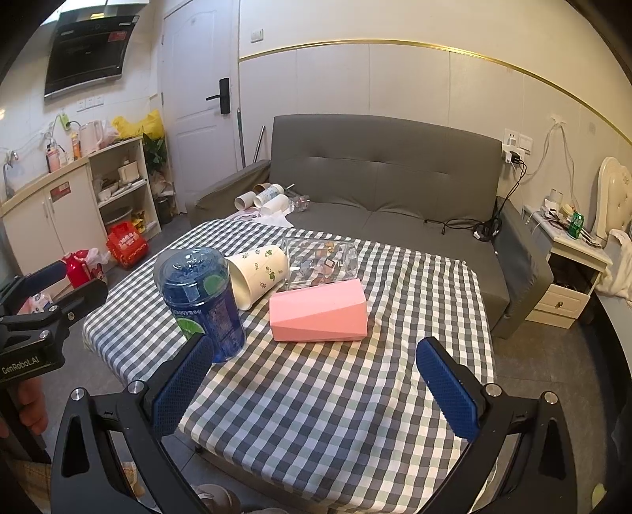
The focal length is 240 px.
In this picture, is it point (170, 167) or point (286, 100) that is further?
point (170, 167)

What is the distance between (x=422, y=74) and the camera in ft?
2.62

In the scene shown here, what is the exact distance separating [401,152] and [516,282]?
28.69 inches

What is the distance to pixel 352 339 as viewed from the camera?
24.6cm

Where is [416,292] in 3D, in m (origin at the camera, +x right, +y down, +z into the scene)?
(0.144, 0.039, 0.328)

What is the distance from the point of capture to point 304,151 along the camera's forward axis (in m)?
1.15

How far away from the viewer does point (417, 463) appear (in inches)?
5.54

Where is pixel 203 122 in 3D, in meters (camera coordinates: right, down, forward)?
(-0.805, -1.023, 1.388)

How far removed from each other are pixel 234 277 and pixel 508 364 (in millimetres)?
1024

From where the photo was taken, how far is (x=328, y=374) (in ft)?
0.75

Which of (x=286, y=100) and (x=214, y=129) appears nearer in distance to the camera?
(x=286, y=100)

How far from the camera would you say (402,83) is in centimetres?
86.4

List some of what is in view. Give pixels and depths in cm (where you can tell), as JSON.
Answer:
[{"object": "pink faceted cup", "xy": [319, 310], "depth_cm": 23.4}, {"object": "grey sofa", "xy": [395, 178], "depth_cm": 102.3}, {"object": "clear patterned cup", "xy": [322, 262]}, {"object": "cream floral cup", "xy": [257, 277], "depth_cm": 28.6}, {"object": "nightstand", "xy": [573, 269]}]

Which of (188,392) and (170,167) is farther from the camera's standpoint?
(170,167)

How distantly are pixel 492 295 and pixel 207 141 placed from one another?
1.87 metres

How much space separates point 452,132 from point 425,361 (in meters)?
1.12

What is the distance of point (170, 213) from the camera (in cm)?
186.1

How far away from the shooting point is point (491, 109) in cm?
74.1
